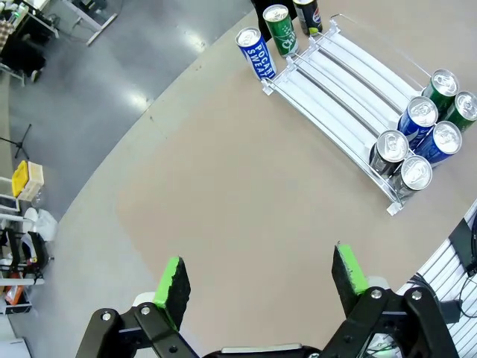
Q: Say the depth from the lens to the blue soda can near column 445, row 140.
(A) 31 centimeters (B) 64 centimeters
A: (A) 31 centimeters
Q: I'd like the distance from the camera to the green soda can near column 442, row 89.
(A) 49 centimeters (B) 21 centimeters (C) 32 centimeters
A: (C) 32 centimeters
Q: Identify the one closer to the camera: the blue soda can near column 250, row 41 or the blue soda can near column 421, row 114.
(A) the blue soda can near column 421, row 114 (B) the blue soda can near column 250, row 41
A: (A) the blue soda can near column 421, row 114
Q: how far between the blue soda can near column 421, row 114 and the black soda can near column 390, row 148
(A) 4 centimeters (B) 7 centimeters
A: (B) 7 centimeters
